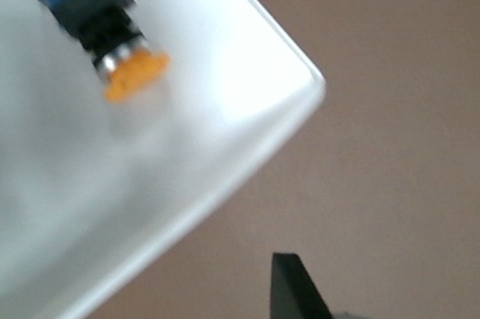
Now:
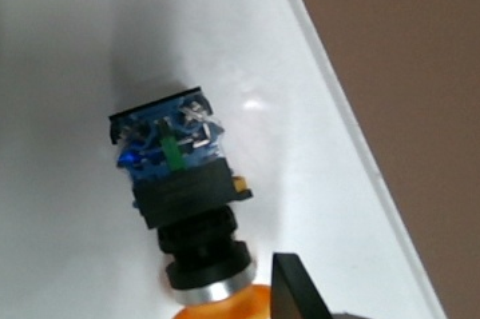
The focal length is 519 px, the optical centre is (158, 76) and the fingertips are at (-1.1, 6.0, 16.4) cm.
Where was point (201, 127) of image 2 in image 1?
out of view
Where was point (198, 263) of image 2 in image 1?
[105, 45]
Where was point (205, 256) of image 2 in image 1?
[109, 40]
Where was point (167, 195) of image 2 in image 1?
[73, 7]
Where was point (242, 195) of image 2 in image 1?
out of view
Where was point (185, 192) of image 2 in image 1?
[84, 3]
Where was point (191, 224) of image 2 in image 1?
[95, 23]
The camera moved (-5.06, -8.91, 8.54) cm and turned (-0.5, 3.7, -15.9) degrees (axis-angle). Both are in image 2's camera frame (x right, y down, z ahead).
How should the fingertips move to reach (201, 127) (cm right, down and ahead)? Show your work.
Same point in image 1: out of view, so can't triangulate
Depth: about 17.6 cm
Right of the camera = (x - centre x) * depth / focal length = (201 - 158) * 17.6 / 519 = 1.5 cm
Down from the camera = (y - centre y) * depth / focal length = (127 - 76) * 17.6 / 519 = 1.7 cm
Offset = (right, down, depth) - fingertips = (1.5, 1.7, 17.6) - (-1.1, 6.0, 16.4) = (2.6, -4.3, 1.2) cm
Would closing now pinch that exact spot? no
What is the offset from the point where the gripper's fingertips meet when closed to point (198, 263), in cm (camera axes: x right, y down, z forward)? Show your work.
Same point in image 1: (105, 45)
Lens distortion: small
Corrected for the turn = (105, 45) rotated by (0.5, -3.7, 15.9) degrees = (83, 22)
Shift in y = 22 - 263 = -241 px
Pixels from centre = 22 - 76 = -54 px
Depth = (focal length * move down - pixels from centre * move ahead) / shift = (519 * (-8.91) - (-54) * 8.54) / (-241) = (-4624.29 - (-461.16)) / (-241) = -4163.13 / (-241) = 17.3 cm
Right of the camera = (x - centre x) * depth / focal length = (198 - 158) * 17.3 / 519 = 1.3 cm
Down from the camera = (y - centre y) * depth / focal length = (263 - 76) * 17.3 / 519 = 6.2 cm
Offset = (right, down, depth) - fingertips = (1.3, 6.2, 17.3) - (-1.1, 6.0, 16.4) = (2.4, 0.2, 0.9) cm
Would closing now pinch that exact spot? maybe
